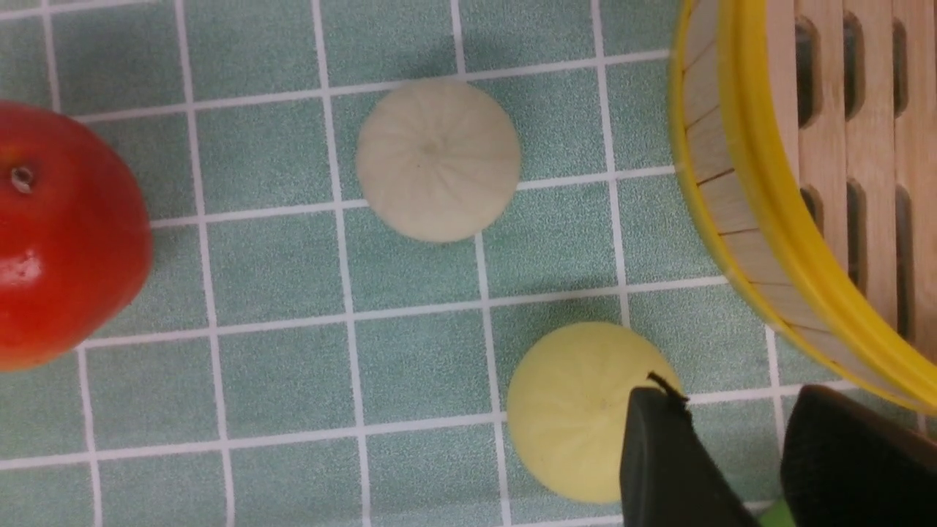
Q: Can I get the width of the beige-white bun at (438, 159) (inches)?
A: 2.0
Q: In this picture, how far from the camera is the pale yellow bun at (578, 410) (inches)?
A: 7.4
